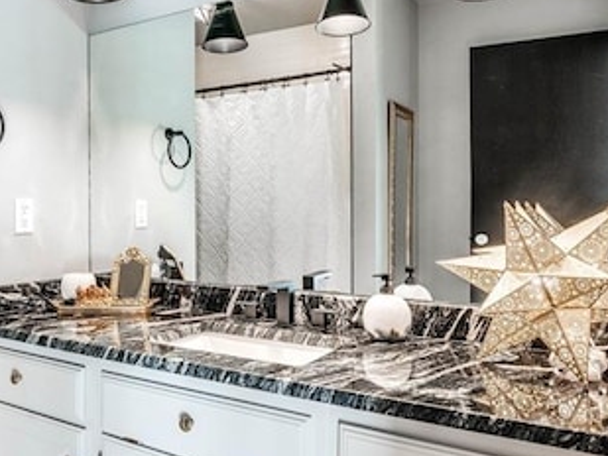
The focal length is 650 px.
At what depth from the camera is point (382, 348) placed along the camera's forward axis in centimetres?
172

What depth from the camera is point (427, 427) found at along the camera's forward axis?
1239 millimetres

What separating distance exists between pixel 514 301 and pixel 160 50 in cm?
161

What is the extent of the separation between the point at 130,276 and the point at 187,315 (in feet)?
0.92

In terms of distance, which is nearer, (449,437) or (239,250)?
(449,437)

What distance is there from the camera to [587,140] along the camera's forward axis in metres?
1.74

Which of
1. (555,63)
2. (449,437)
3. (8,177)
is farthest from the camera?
(8,177)

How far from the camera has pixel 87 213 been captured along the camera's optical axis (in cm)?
250

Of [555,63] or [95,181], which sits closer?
[555,63]

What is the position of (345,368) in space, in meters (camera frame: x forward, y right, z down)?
(1.48, 0.08, 0.31)

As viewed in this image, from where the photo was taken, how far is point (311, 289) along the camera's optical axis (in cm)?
206

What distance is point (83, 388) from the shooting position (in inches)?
65.4

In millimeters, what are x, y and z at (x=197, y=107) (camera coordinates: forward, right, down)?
(2280, -384, -433)

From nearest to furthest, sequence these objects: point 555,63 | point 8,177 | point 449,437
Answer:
point 449,437 < point 555,63 < point 8,177

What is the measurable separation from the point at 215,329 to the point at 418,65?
0.97 meters

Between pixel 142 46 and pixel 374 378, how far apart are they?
5.24 ft

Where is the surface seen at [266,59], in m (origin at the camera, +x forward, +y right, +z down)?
(2.13, -0.13, -0.55)

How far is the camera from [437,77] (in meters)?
1.88

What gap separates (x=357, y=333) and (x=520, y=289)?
2.34 ft

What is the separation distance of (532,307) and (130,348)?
91cm

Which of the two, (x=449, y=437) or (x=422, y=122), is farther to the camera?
(x=422, y=122)

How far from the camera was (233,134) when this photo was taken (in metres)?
2.22

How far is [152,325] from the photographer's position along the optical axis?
1.98 meters
